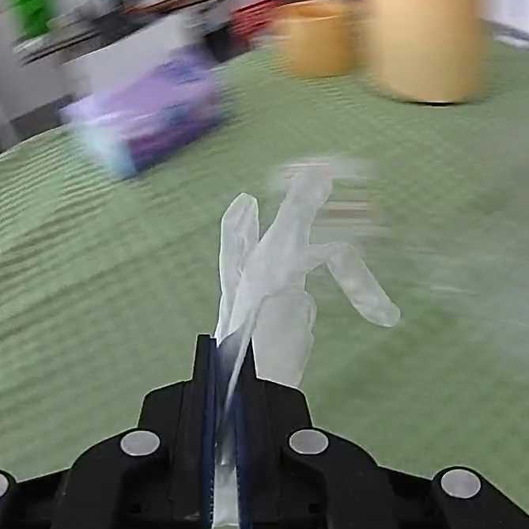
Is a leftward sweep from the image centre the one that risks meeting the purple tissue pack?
yes

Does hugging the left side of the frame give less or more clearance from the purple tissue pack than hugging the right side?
less

